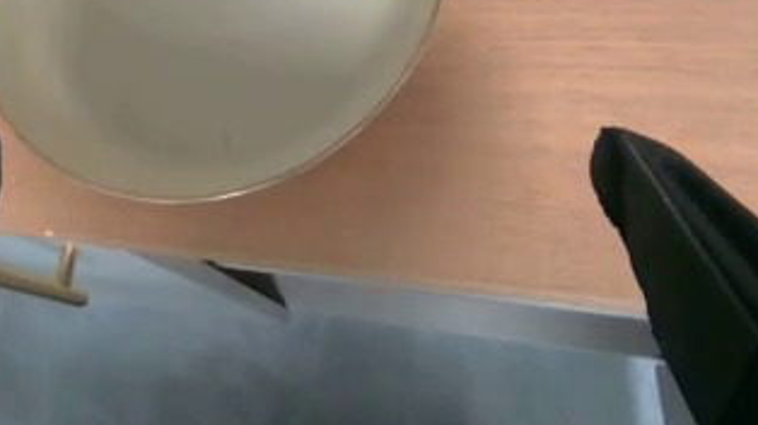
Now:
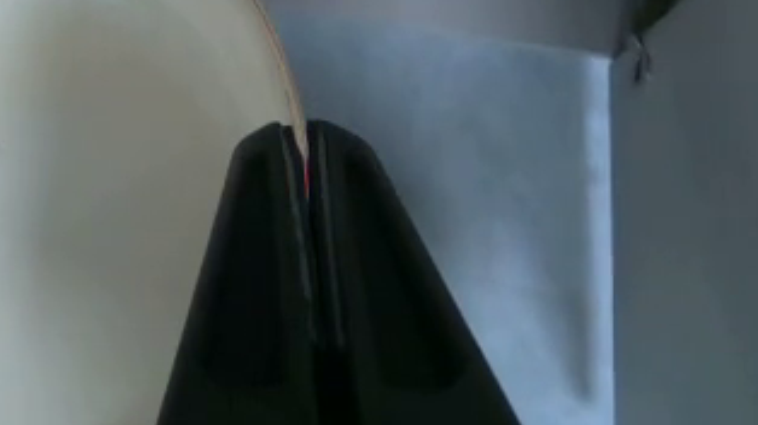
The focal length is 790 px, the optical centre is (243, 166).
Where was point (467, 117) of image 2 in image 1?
[518, 410]
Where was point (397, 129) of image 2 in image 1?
[449, 422]
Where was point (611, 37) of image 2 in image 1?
[655, 342]
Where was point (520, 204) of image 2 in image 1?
out of view
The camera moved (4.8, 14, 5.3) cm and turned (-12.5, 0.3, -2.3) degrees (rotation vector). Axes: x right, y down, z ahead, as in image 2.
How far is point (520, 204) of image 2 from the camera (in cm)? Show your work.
Same point in image 1: out of view, so can't triangulate
Depth: about 84.5 cm
